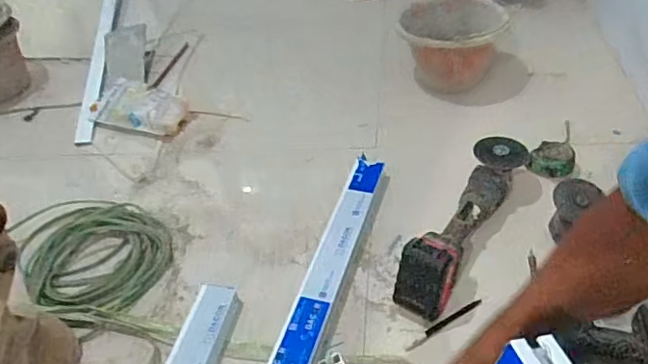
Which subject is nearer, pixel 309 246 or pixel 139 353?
pixel 139 353

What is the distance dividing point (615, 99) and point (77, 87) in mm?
1396

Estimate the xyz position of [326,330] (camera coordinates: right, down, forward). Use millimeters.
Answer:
(8, 229, 850)

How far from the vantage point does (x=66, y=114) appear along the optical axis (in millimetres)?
1392

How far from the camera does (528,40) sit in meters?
1.17

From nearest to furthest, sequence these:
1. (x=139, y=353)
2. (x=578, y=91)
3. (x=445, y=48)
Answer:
(x=139, y=353)
(x=445, y=48)
(x=578, y=91)

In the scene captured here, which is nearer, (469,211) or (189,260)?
(469,211)

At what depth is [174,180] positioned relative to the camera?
116.4 centimetres

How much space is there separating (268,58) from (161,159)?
581mm

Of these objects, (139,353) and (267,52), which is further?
(267,52)

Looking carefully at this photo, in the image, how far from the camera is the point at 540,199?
0.98 meters

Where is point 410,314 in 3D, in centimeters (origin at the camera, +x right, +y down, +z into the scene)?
(14.2, 21.1, 86.4)

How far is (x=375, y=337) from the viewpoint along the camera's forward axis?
0.84m

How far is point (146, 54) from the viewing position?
4.999 ft

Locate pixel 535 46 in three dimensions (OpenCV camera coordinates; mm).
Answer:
(491, -313, 1190)

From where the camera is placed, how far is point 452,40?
3.716ft

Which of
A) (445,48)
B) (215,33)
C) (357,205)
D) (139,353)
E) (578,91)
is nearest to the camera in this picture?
(139,353)

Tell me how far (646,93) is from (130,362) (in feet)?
4.13

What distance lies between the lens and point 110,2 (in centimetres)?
225.0

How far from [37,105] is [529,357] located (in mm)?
1397

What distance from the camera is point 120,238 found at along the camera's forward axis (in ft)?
3.50

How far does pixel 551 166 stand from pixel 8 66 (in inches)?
50.80

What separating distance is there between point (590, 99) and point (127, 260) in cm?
108.7
